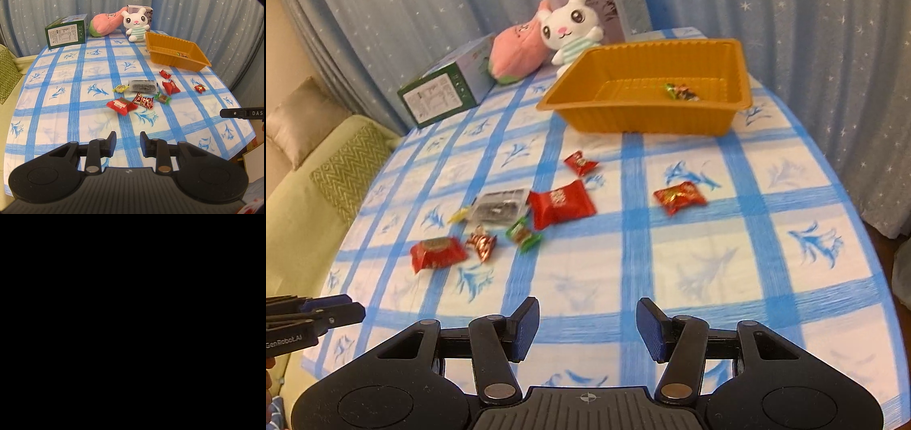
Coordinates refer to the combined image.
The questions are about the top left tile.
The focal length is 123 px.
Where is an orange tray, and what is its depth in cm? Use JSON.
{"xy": [174, 61], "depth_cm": 42.7}
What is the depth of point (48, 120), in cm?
26.0
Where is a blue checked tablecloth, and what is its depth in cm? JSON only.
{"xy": [65, 98], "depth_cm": 31.0}
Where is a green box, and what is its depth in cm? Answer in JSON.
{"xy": [65, 35], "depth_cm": 47.3}
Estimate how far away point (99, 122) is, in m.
0.276
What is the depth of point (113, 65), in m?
0.423
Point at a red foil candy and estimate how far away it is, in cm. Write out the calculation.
Pixel: (143, 102)
Opposite edges: (134, 97), (153, 104)
Apparent size = sqrt((153 - 134)^2 + (104 - 97)^2) = 20 px
True size ≈ 5.0 cm
Distance = focal length * true size / apparent size = 123 * 5.0 / 20 = 30.8 cm
